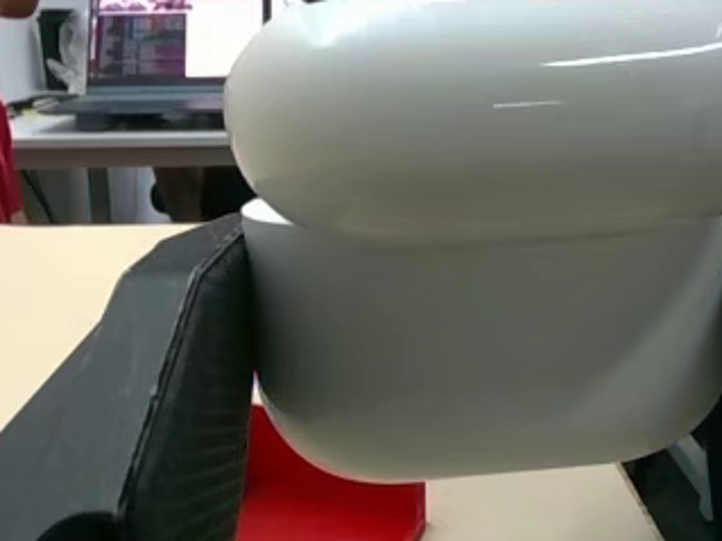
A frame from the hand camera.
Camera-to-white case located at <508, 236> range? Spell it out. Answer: Eight centimetres
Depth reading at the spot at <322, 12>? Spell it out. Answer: Eight centimetres
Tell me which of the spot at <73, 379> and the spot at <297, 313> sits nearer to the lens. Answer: The spot at <73, 379>
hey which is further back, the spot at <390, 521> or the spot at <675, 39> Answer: The spot at <390, 521>
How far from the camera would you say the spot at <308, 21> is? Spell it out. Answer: Eight centimetres
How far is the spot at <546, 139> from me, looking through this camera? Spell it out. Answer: Eight centimetres
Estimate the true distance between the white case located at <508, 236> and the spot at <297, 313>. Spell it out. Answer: Two centimetres
